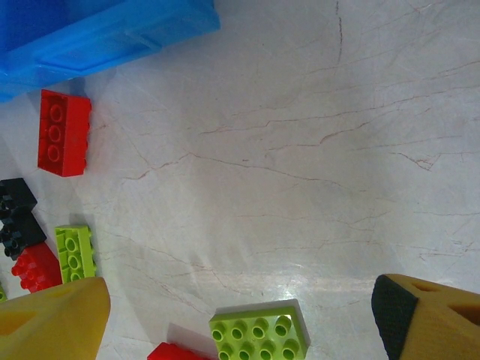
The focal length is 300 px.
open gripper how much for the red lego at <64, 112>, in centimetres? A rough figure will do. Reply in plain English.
The breadth of the red lego at <64, 112> is about 4 centimetres.
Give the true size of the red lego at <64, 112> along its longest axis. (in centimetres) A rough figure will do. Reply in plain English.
Along its longest axis, the red lego at <64, 112> measures 6 centimetres.
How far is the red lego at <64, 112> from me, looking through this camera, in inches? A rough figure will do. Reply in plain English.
The z-distance from the camera to the red lego at <64, 112> is 9 inches.
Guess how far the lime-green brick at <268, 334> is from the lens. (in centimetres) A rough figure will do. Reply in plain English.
From the lens, the lime-green brick at <268, 334> is about 19 centimetres away.
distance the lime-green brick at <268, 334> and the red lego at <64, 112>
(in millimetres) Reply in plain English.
Measured point to point, the lime-green brick at <268, 334> and the red lego at <64, 112> are 221 millimetres apart.
